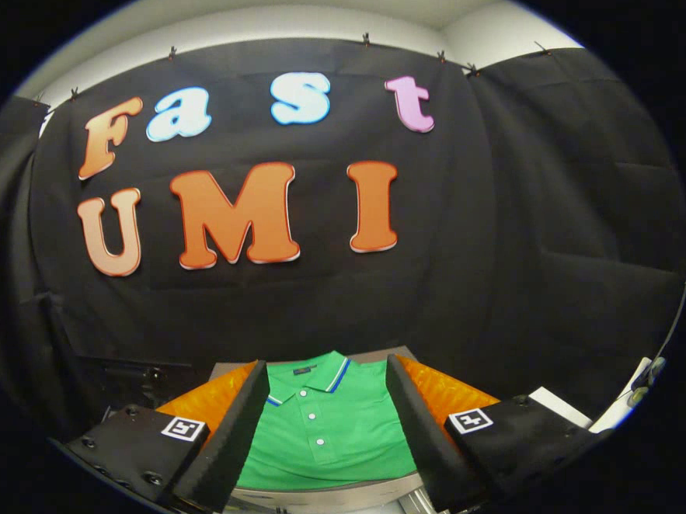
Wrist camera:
[request] If I'm looking through this camera, how far away is the green polo shirt at (x=327, y=430)?
[reply] About 237 millimeters.
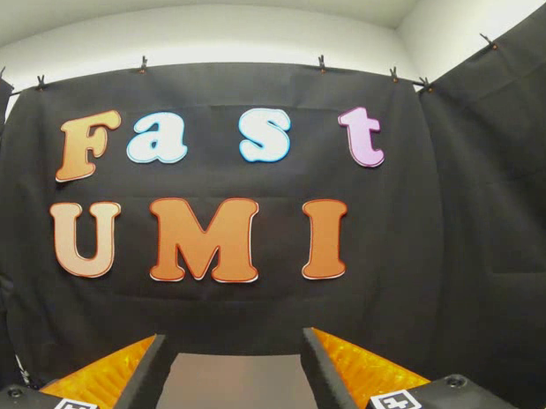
[request] If I'm looking through this camera, how far away is the point at (x=340, y=167)?
[reply] About 1099 millimeters.
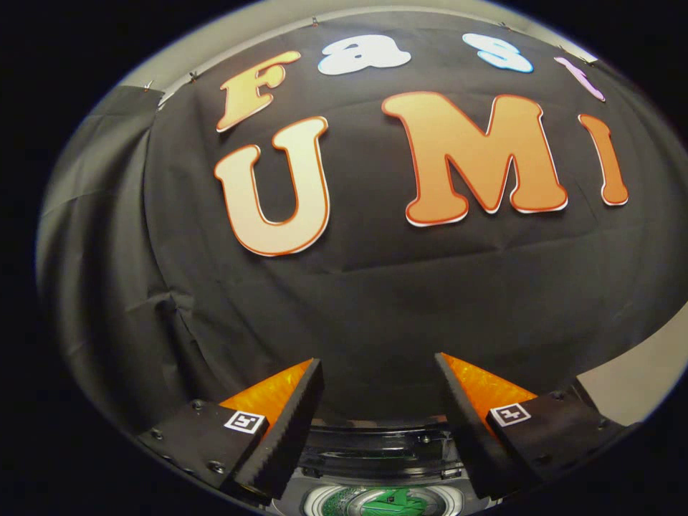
[request] If I'm looking through this camera, how far away is the point at (x=411, y=190)?
[reply] About 411 millimeters.
